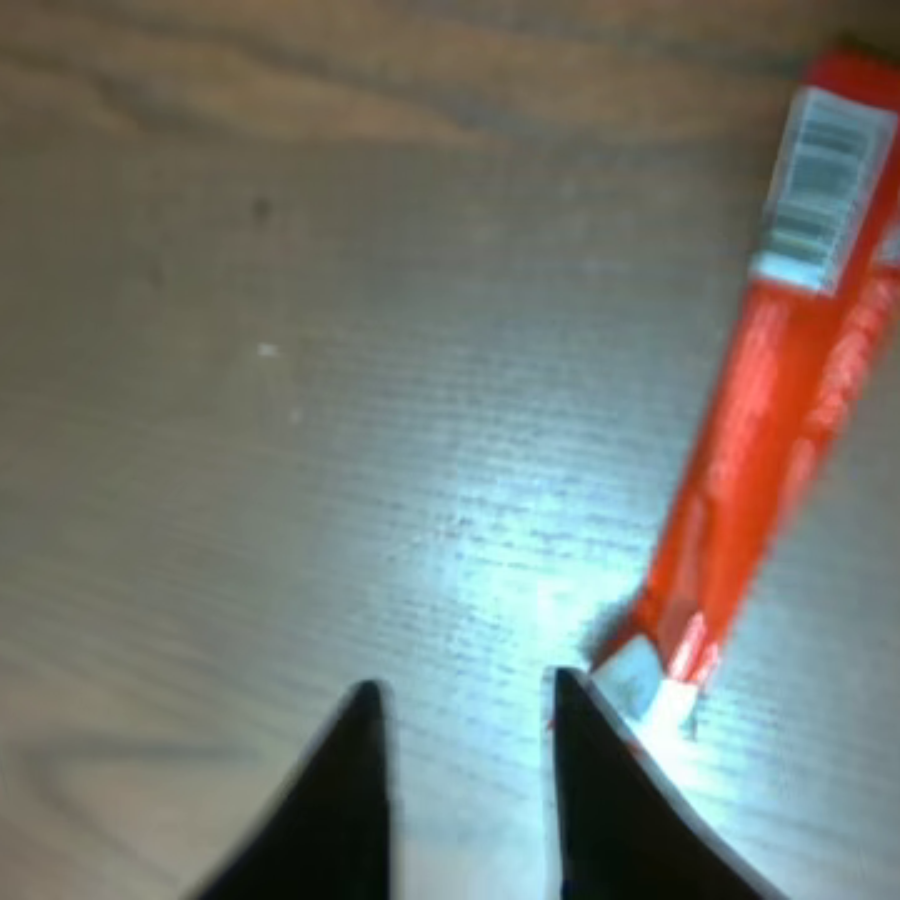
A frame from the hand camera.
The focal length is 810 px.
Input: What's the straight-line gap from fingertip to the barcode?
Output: roughly 129 mm
